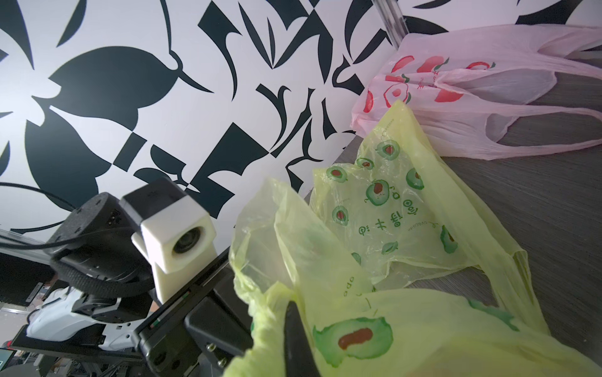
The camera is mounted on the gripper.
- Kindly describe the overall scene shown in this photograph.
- A yellow-green plastic bag printed with avocado-like fruit lies in the foreground by the gripper, and a pink plastic bag with red printed designs rests on a dark grey surface behind it. The backdrop bears a bold black-and-white floral and geometric pattern. Robotic equipment, including a white and black device with a lens, is visible on the left.
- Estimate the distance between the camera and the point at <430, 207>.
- About 14.4in
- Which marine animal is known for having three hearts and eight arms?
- The octopus has three hearts and eight arms.
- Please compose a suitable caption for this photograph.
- A robotic gripper works with a translucent yellow-green plastic bag near a pink one, against a black-and-white patterned backdrop.
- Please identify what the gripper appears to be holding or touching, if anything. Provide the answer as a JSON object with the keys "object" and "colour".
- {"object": "plastic bag", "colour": "yellow-green"}
